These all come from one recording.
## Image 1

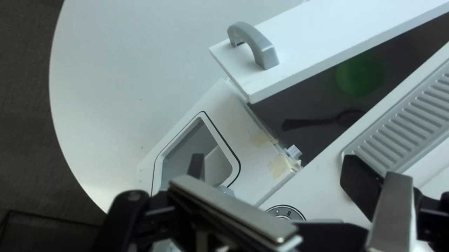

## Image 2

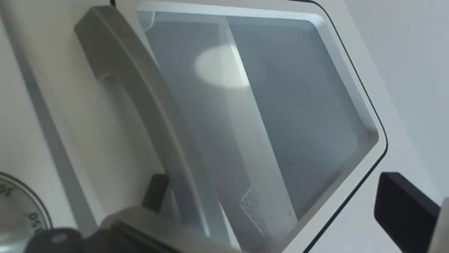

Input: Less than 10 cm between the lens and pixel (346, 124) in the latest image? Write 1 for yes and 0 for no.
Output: 0
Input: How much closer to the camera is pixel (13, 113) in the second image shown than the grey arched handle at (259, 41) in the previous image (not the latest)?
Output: 7.9 cm
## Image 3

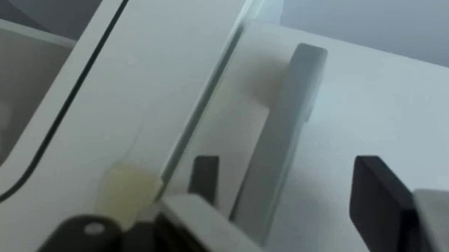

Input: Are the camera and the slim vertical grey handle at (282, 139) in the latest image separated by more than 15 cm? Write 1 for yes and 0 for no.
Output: 1
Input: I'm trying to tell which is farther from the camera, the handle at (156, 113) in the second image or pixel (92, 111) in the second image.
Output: Pixel (92, 111) in the second image
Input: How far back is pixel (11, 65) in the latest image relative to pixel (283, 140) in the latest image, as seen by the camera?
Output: 4.0 cm
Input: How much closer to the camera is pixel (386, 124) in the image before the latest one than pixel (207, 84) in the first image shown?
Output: 17.3 cm
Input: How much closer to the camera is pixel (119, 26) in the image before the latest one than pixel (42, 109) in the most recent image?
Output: 5.5 cm
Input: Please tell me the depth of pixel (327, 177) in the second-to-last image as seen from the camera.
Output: 29.6 cm
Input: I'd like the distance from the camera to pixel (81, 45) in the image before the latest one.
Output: 16.7 cm
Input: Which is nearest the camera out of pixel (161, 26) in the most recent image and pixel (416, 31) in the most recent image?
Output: Pixel (161, 26) in the most recent image
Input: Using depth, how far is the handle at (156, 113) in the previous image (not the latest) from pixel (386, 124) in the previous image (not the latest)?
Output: 30.2 cm
